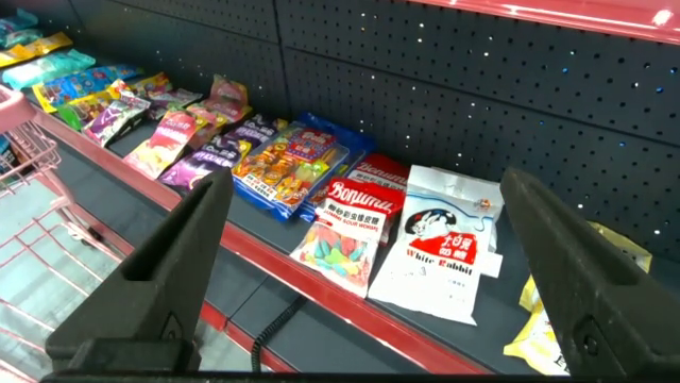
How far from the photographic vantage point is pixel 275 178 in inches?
23.70

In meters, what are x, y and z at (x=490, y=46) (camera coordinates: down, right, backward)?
(-0.200, 0.200, -0.471)

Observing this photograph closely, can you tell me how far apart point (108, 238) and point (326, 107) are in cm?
81.8

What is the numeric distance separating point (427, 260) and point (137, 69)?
960 millimetres

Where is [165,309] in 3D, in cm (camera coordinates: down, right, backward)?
(2.5, -3.9, -7.7)

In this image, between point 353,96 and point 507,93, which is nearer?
point 507,93

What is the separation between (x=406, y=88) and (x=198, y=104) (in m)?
0.494

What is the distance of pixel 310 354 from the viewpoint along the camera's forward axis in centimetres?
82.0

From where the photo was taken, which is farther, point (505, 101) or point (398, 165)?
point (398, 165)

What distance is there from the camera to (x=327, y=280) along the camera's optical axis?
1.659 feet

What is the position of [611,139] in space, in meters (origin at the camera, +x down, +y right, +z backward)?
(-0.073, 0.357, -0.465)

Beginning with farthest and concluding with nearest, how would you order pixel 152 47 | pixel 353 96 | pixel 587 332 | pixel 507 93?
pixel 152 47, pixel 353 96, pixel 507 93, pixel 587 332

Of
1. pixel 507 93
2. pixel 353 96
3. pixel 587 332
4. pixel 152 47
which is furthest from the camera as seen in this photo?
pixel 152 47

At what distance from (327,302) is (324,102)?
38.9cm

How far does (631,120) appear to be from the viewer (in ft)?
1.442

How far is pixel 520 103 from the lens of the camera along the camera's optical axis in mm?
498

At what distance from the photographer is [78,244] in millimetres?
1111

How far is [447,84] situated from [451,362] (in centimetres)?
39.1

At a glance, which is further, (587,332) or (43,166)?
(43,166)

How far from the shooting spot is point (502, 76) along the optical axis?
487mm

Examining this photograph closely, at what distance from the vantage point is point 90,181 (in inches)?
47.49

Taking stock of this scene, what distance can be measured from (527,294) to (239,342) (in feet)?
2.271

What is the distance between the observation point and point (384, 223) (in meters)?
0.515
